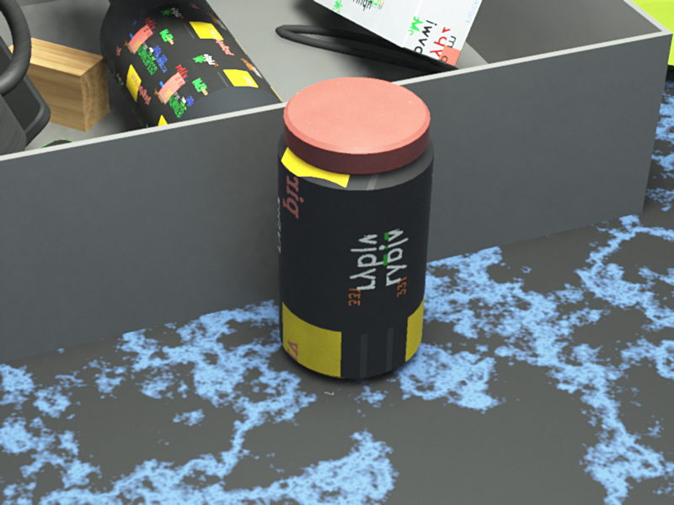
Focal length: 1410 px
distance from camera to the jar near (353, 225) in cm?

About 66.1 centimetres.

Depth of pixel (575, 41) from the viewer in cm?

About 87.3 centimetres.

Depth-wise, which is further back, the block near (70, 83) or pixel (140, 140)?

The block near (70, 83).

